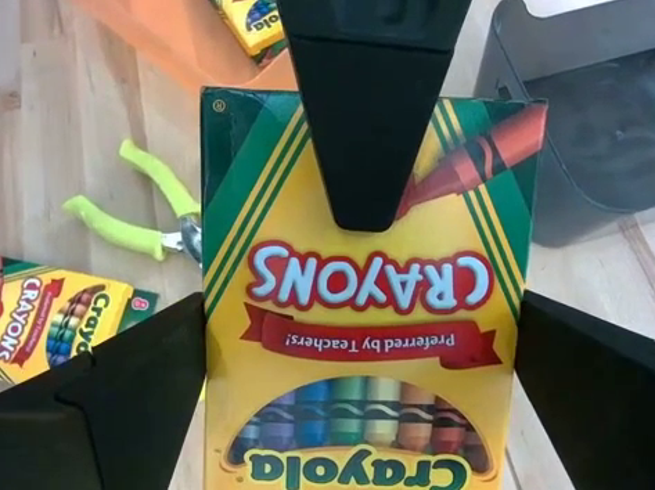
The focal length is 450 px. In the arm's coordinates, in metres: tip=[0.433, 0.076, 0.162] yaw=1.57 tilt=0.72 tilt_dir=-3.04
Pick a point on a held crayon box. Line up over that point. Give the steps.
Held crayon box: at (299, 283)
Spot straight below the gripper: (368, 314)
Error right in the picture ≈ -0.014 m
Error up in the picture ≈ 0.002 m
Picture right, in the arm's axes = (cos(yaw), sin(yaw)) = (cos(1.57), sin(1.57)) = (0.001, 1.000)
Picture up, in the arm's axes = (-sin(yaw), cos(yaw)) = (-1.000, 0.001)
Move = error right × picture right + error up × picture up = -0.014 × (0.001, 1.000) + 0.002 × (-1.000, 0.001) = (-0.002, -0.014) m
New position = tip + move = (0.433, 0.076) + (-0.002, -0.014) = (0.431, 0.062) m
Length of the move = √((-0.002)² + (-0.014)²) = 0.014 m
Lined up to begin with (within 0.02 m)? 0.014 < 0.02, so yes
